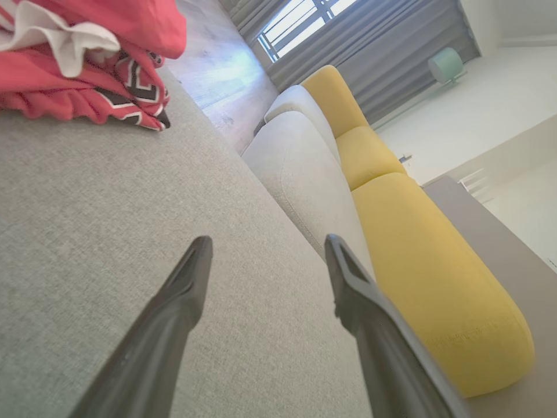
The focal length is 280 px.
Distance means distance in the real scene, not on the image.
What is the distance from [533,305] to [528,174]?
1234 millimetres

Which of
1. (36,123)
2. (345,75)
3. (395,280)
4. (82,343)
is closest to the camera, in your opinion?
(82,343)

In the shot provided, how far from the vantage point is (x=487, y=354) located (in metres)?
0.736

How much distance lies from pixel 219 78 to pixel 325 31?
2.047 m

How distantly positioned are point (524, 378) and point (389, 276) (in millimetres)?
473

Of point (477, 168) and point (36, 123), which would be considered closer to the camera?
point (36, 123)

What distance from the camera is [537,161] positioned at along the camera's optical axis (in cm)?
178.2

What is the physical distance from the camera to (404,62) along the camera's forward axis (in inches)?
130.41

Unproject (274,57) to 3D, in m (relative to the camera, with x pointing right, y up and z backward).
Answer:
(-0.048, 1.820, -3.461)

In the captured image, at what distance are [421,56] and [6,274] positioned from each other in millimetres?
3996

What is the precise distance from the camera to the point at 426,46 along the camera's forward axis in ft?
10.582

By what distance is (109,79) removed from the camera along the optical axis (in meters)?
0.202

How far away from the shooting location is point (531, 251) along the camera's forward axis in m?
1.117

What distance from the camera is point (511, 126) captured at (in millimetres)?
1841

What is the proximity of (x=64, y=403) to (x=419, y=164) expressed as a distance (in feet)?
7.830

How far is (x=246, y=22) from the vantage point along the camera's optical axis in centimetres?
321.0

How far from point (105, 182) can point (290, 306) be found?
20.6 cm

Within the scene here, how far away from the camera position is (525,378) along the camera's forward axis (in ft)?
2.646

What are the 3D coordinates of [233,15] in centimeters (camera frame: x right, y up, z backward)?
(-50.2, 215.6, -318.5)

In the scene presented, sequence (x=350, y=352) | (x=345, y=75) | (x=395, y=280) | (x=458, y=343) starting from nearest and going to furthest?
1. (x=350, y=352)
2. (x=458, y=343)
3. (x=395, y=280)
4. (x=345, y=75)

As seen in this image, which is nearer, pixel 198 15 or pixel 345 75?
pixel 198 15

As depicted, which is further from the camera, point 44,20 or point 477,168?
point 477,168

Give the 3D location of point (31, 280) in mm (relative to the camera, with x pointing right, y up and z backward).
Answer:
(-115, -33, -123)
